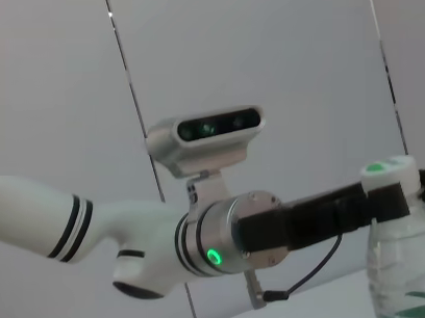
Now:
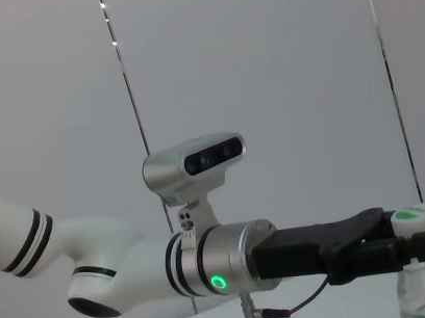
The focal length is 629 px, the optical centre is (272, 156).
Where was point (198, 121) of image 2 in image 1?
hidden
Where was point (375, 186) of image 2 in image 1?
hidden
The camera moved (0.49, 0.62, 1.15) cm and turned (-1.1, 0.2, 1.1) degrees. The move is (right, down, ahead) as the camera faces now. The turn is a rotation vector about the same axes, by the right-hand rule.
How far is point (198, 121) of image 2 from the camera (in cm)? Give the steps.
Match in image 1: hidden, so can't triangulate
Depth by eye ~ 93.4 cm
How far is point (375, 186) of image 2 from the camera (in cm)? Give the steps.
Match in image 1: hidden, so can't triangulate
Depth by eye ~ 102.8 cm
